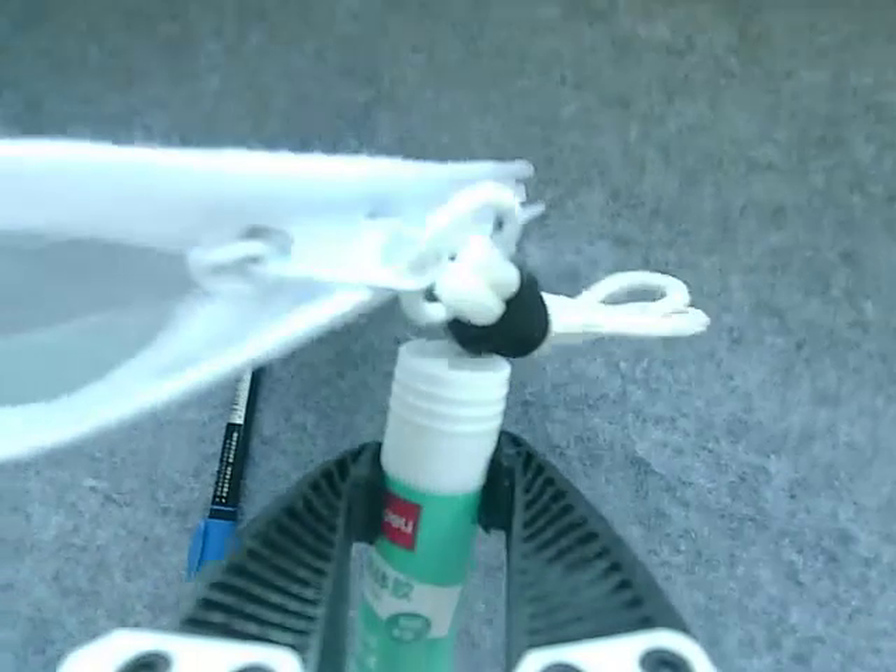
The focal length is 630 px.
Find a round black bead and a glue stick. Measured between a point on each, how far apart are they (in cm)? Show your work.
Round black bead: at (507, 319), depth ~ 11.4 cm
Glue stick: at (445, 406), depth ~ 11.2 cm
Offset in the image plane ~ 1.9 cm
Depth offset = 11.4 - 11.2 = 0.2 cm
Total distance = sqrt(offset in the image plane**2 + depth offset**2) = sqrt(1.9**2 + 0.2**2) = 1.9 cm
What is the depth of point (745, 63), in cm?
28.6
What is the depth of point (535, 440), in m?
0.260
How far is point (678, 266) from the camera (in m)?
0.269
